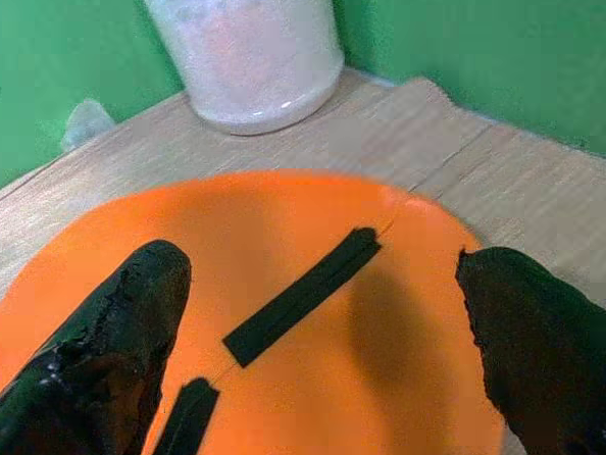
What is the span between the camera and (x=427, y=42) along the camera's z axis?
0.739 feet

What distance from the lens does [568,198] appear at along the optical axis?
0.190 metres

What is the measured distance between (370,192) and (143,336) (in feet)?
0.496

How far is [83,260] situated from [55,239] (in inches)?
0.92

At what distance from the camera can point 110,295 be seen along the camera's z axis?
0.073 metres

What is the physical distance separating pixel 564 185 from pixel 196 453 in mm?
196

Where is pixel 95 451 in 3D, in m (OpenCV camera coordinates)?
(-0.031, 0.034, 0.062)

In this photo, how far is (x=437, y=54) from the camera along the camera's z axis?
8.89 inches

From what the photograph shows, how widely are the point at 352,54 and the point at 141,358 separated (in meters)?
0.258

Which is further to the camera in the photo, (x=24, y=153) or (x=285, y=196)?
(x=24, y=153)

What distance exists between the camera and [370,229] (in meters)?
0.192

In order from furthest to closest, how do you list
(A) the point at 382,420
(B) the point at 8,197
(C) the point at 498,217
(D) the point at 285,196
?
(B) the point at 8,197, (D) the point at 285,196, (C) the point at 498,217, (A) the point at 382,420

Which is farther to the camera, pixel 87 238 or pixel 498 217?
pixel 87 238

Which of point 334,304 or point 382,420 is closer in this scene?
point 382,420

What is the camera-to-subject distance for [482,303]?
90mm

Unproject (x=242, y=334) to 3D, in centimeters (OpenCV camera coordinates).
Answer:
(-2.6, 4.6, 17.6)

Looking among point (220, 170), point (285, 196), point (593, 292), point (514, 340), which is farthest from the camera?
point (220, 170)

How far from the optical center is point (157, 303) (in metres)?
0.081

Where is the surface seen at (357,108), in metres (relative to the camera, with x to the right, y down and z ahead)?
(0.034, -0.075, 0.262)

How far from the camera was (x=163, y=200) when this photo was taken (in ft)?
0.776

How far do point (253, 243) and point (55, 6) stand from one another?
0.206m

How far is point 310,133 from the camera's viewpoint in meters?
0.259

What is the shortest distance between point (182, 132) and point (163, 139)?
14 mm
